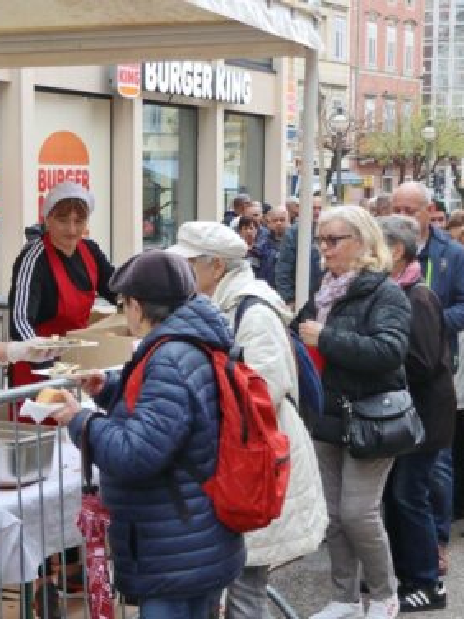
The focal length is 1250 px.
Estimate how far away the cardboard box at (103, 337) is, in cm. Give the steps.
Opposite edges: (61, 360), (128, 329)
Physical size ≈ 32.2 cm
Size in the image = sqrt((128 - 61)^2 + (360 - 329)^2) = 74 px
Depth = focal length * physical size / size in the image = 1250 * 32.2 / 74 = 543.9 cm
